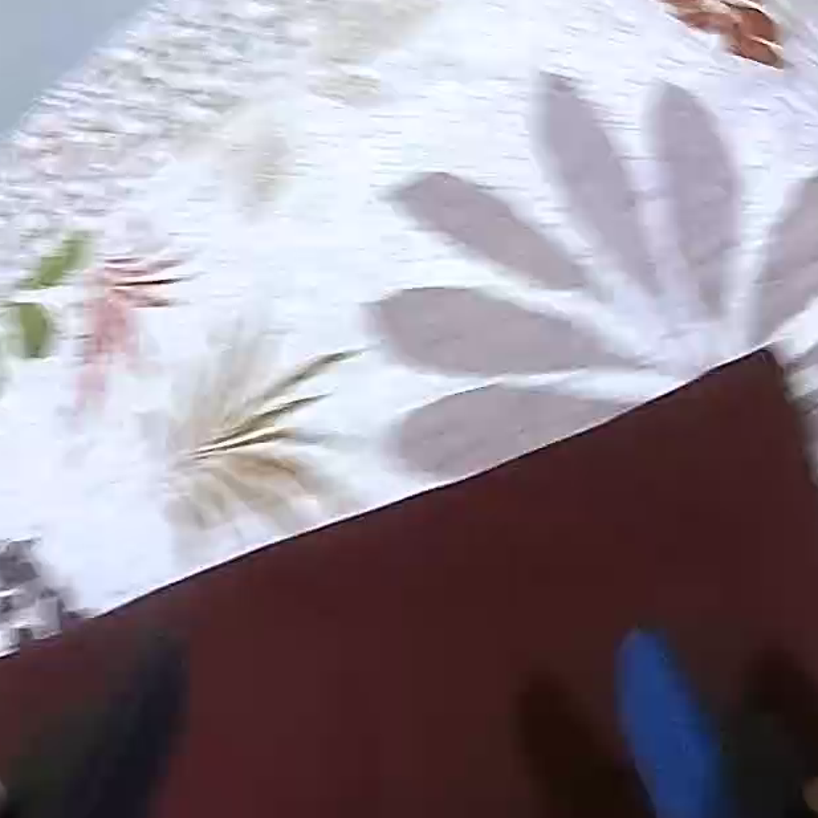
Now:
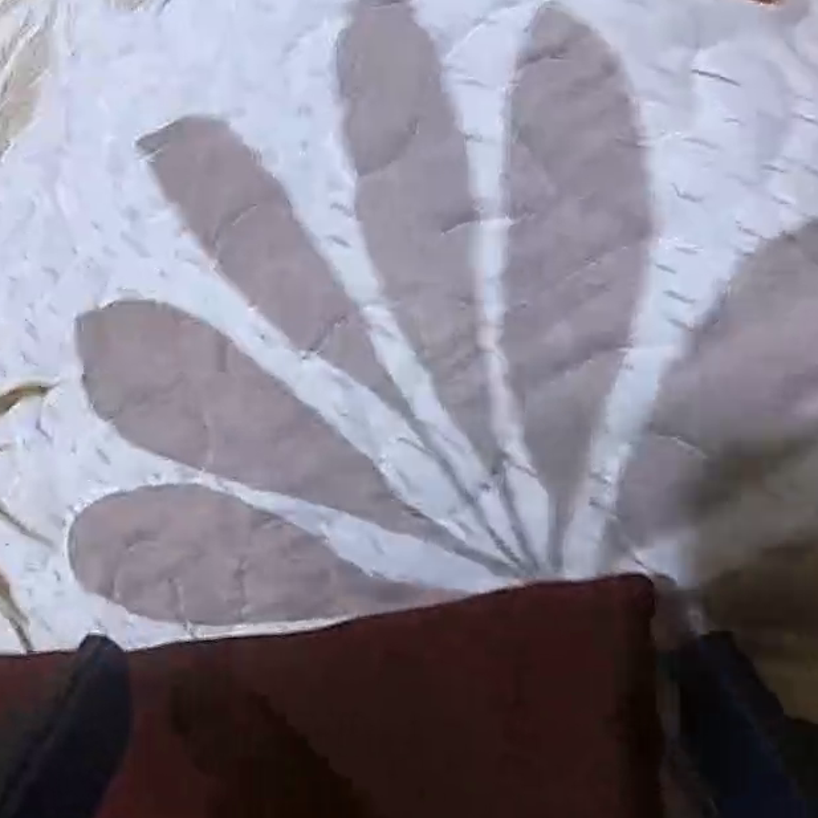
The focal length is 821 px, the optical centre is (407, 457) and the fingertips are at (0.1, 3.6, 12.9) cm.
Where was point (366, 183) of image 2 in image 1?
[566, 193]
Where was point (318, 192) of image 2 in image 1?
[533, 203]
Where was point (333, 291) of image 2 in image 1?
[556, 254]
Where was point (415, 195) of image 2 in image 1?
[601, 194]
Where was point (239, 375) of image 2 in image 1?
[501, 315]
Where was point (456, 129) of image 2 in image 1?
[619, 154]
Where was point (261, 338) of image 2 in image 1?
[512, 291]
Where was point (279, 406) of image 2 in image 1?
[535, 324]
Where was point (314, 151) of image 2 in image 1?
[526, 181]
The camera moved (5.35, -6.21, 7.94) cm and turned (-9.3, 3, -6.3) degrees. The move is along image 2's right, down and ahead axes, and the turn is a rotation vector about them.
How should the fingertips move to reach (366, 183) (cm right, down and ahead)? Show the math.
Same point in image 1: (566, 193)
Lens distortion: too large to triangulate
Depth by eye ≈ 14.1 cm
Right of the camera ≈ -0.7 cm
Down from the camera ≈ -4.9 cm
Offset = (right, down, depth) − fingertips = (-0.7, -4.9, 14.1) − (0.1, 3.6, 12.9) = (-0.8, -8.5, 1.2) cm
If I closed now, would that point be between the fingertips? no
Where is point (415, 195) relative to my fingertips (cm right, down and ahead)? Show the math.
Same point in image 1: (601, 194)
Lens distortion: too large to triangulate
Depth by eye ≈ 13.6 cm
Right of the camera ≈ 0.1 cm
Down from the camera ≈ -4.5 cm
Offset = (right, down, depth) − fingertips = (0.1, -4.5, 13.6) − (0.1, 3.6, 12.9) = (0.0, -8.1, 0.7) cm
If I closed now, would that point be between the fingertips? no
